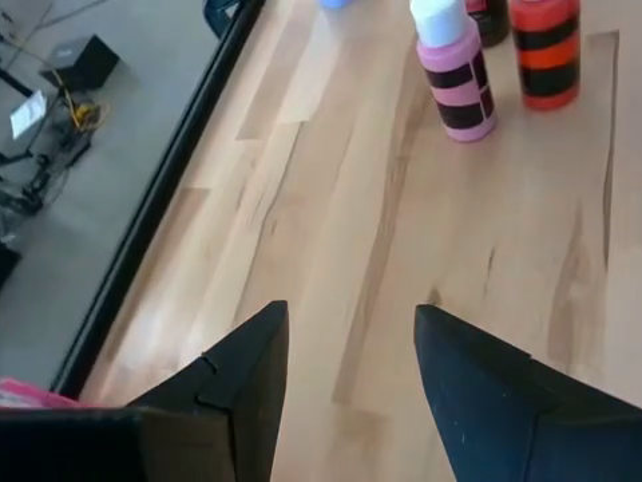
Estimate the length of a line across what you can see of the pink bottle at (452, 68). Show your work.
Physical size: about 3.0 cm
Opposite edges: (427, 74), (482, 62)
Size in the image = sqrt((482 - 427)^2 + (74 - 62)^2) = 56 px
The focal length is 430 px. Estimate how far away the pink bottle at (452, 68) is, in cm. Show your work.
Depth = focal length * physical size / size in the image = 430 * 3.0 / 56 = 23.0 cm
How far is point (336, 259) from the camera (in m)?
0.30
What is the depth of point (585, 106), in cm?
26.2
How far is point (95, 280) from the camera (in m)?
1.90
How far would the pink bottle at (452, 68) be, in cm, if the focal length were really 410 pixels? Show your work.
Depth = focal length * physical size / size in the image = 410 * 3.0 / 56 = 22.0 cm
